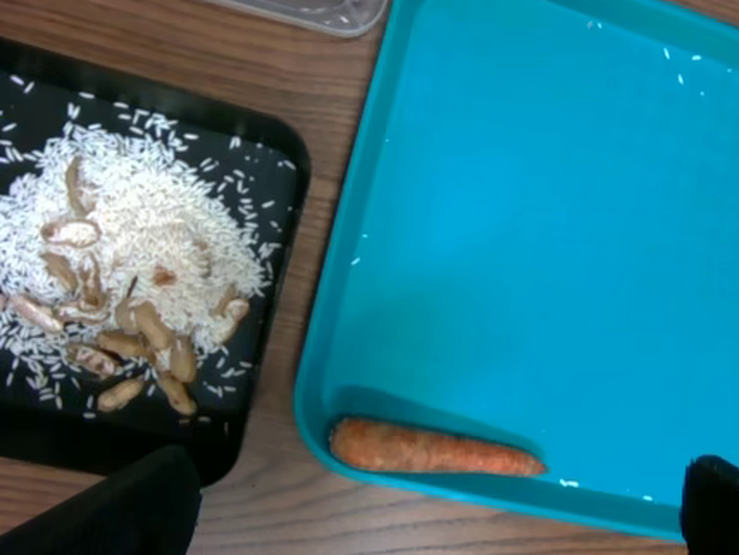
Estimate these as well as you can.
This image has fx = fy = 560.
- Using depth, how far is the point at [372, 21] from the point at [336, 23]?
- 1.9 cm.
- Find the depth of the point at [719, 47].
- 30.6 cm.
- what is distance between the point at [555, 347] and the point at [719, 47]
- 20.3 cm.
- What's the depth to the point at [555, 347]?
- 32.4 cm.
- Estimate the camera's range to the point at [617, 157].
- 31.7 cm.
- What distance is there between the point at [617, 157] and the point at [457, 286]?
- 12.3 cm.
- In terms of distance to the camera, which is greater: the point at [734, 488] or the point at [372, 21]?
- The point at [372, 21].
